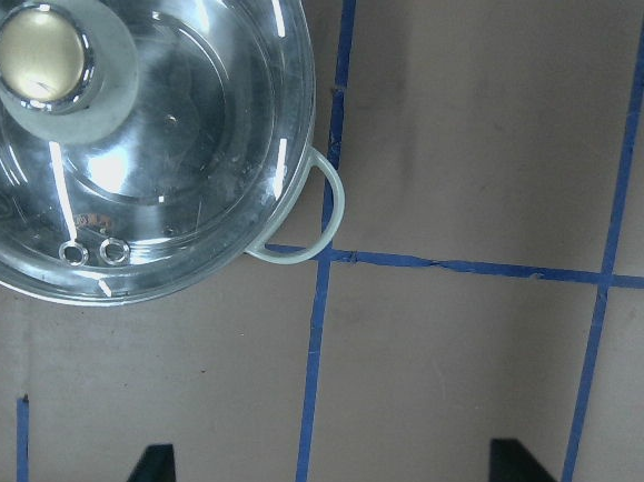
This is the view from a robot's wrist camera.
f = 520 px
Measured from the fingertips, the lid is 8.4 in away.
